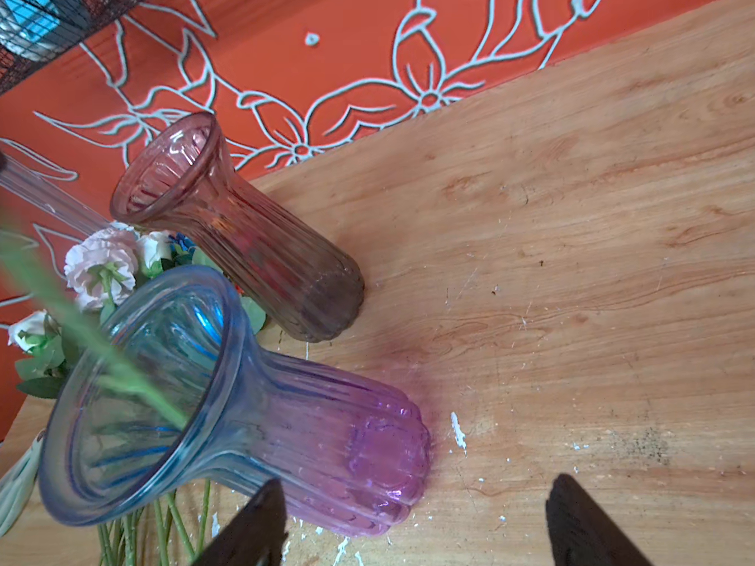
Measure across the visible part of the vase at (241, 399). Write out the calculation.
Actual size ≈ 20.9 cm
Endpoints: (60, 392), (416, 406)
Size in pixels = √((416 − 60)² + (406 − 392)²) = 356 px
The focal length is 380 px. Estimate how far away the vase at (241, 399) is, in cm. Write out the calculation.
Depth = focal length × actual size / size in pixels = 380 × 20.9 / 356 = 22.3 cm
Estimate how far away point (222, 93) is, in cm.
56.2
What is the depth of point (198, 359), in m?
0.20
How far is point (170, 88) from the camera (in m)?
0.56
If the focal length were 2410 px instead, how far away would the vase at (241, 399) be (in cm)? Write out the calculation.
Depth = focal length × actual size / size in pixels = 2410 × 20.9 / 356 = 141.5 cm
